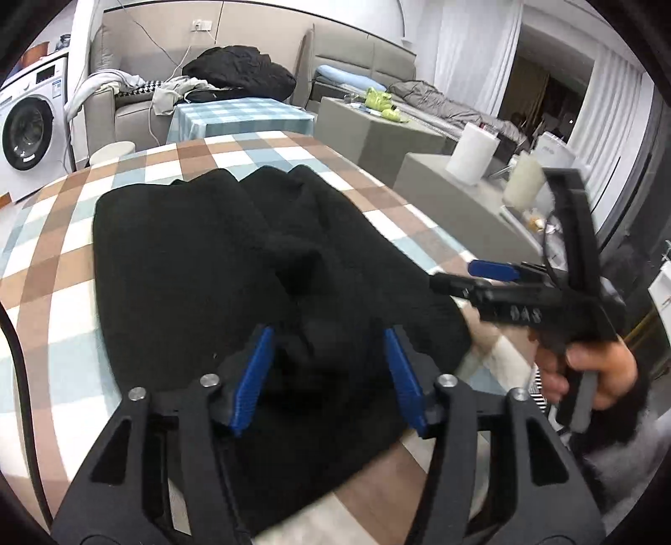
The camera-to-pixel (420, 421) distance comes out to 2.5 inches.
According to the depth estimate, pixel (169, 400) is 2.4 inches from the camera.
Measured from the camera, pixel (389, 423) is 6.9 inches away.
